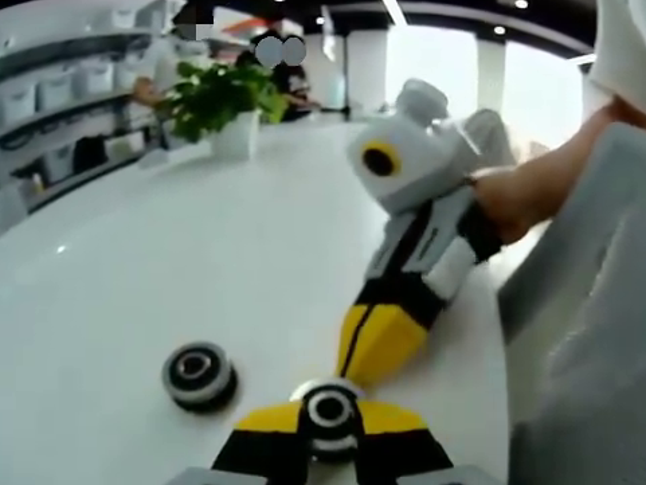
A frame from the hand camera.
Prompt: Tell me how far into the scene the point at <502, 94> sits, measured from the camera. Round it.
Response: approximately 371 centimeters

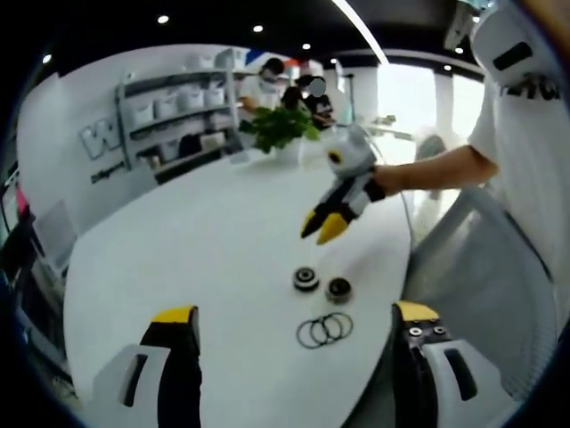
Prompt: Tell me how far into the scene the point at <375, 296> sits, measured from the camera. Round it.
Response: approximately 26 centimeters

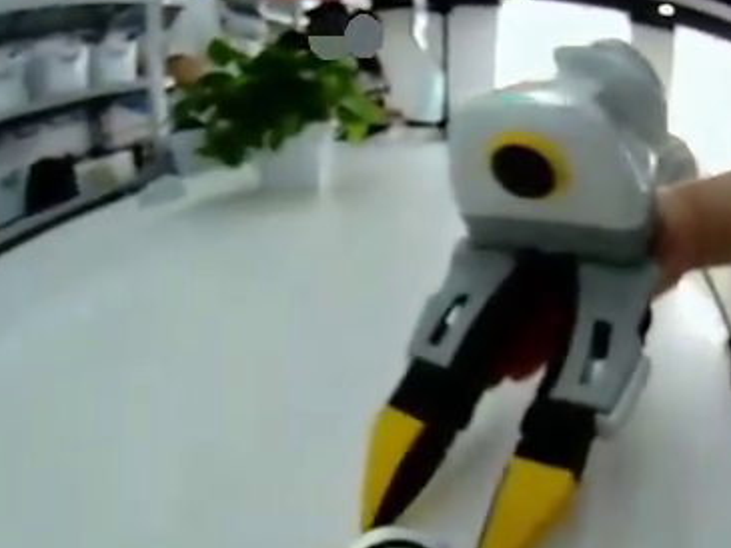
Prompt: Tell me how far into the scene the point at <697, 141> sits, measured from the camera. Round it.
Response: approximately 366 centimeters

